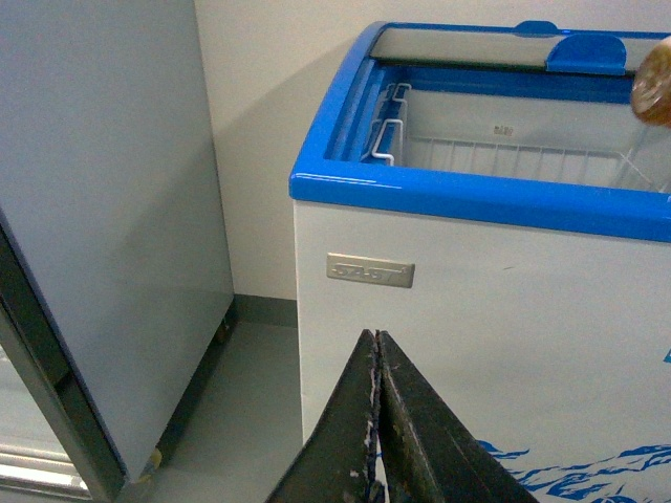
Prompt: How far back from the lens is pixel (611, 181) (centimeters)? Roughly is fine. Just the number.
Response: 74

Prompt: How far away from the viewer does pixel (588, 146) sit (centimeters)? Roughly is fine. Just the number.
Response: 71

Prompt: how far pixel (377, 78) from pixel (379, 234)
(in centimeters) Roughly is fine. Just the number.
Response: 26

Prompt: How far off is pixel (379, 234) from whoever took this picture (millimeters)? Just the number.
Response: 314

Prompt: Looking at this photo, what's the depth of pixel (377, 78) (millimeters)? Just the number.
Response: 484

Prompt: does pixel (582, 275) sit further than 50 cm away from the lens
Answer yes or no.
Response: No.

